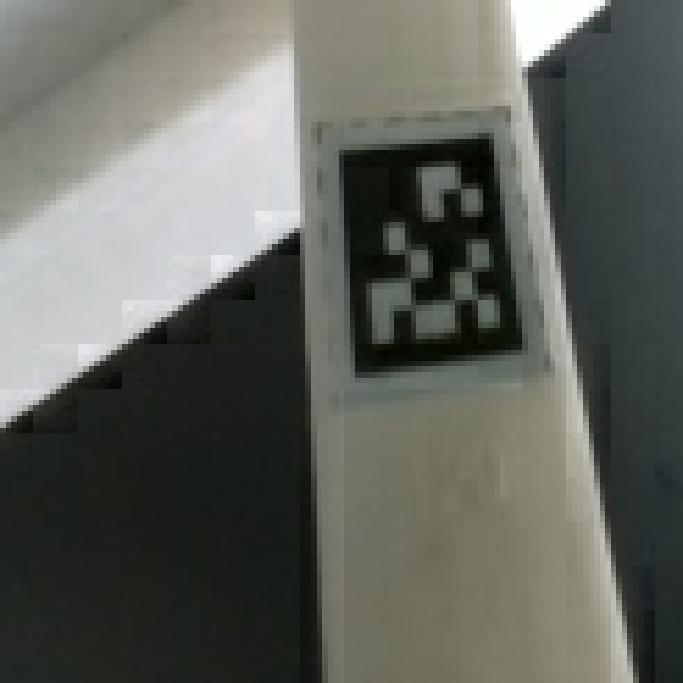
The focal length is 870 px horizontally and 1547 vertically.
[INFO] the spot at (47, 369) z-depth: 0.215 m.
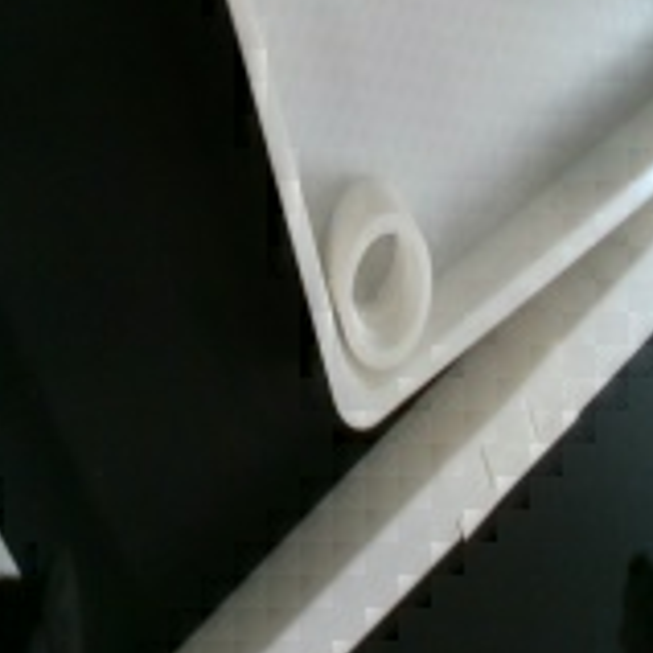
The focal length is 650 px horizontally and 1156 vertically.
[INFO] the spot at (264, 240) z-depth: 0.240 m.
